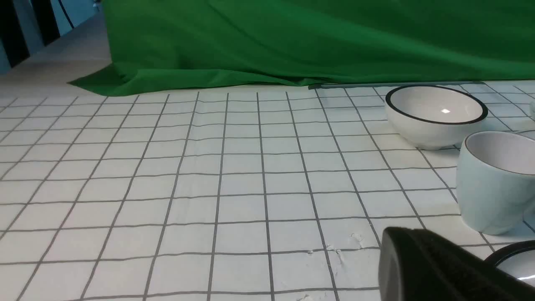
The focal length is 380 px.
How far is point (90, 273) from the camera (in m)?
0.303
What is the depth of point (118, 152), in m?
0.459
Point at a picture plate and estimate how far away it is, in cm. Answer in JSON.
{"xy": [514, 258], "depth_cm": 28.7}
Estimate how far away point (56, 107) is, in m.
0.571
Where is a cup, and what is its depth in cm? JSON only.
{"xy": [495, 184], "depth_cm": 30.0}
